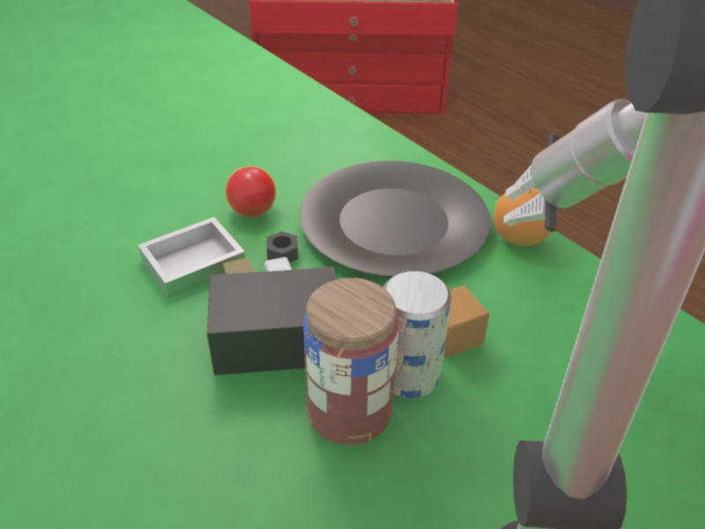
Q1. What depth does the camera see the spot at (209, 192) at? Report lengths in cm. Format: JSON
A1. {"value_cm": 99.0}

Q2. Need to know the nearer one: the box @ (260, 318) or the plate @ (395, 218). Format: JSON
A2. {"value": "box"}

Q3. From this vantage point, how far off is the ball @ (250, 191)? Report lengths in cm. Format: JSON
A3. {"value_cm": 90.2}

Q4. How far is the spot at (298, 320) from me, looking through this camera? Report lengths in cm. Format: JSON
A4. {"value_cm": 71.5}

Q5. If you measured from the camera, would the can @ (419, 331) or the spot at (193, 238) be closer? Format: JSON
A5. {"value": "can @ (419, 331)"}

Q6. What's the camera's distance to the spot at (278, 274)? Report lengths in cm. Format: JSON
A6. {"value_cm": 76.7}

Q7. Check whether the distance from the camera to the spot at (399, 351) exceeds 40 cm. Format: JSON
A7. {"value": true}

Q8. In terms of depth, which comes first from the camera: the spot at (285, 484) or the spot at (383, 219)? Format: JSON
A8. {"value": "spot at (285, 484)"}

